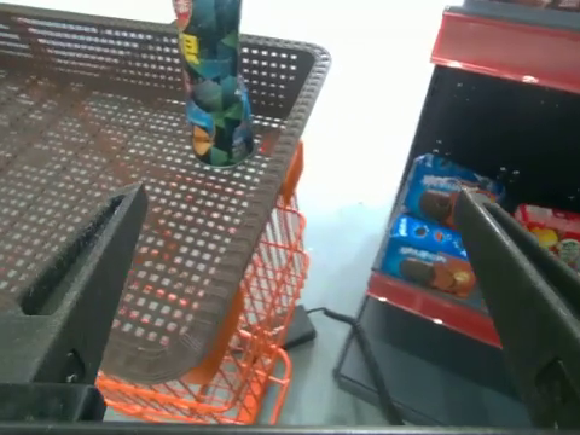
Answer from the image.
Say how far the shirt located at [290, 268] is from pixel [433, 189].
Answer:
Not in this picture
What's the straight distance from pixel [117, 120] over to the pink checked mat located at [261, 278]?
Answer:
Not in frame
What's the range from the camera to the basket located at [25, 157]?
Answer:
41 centimetres
